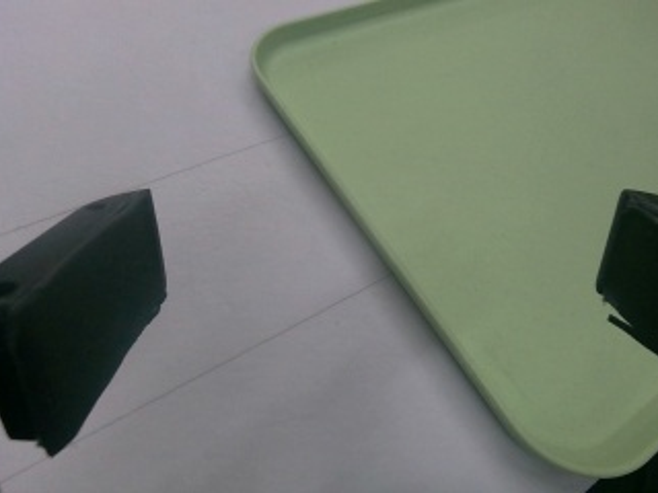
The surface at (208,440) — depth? 16.8 cm
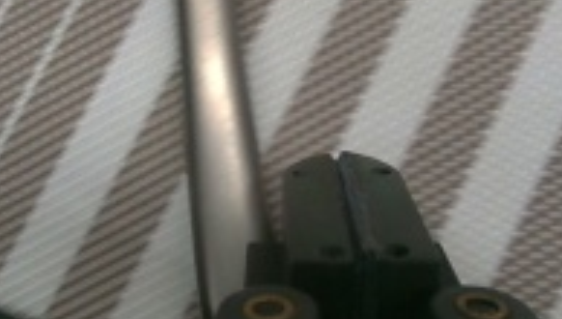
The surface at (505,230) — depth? 11.0 cm
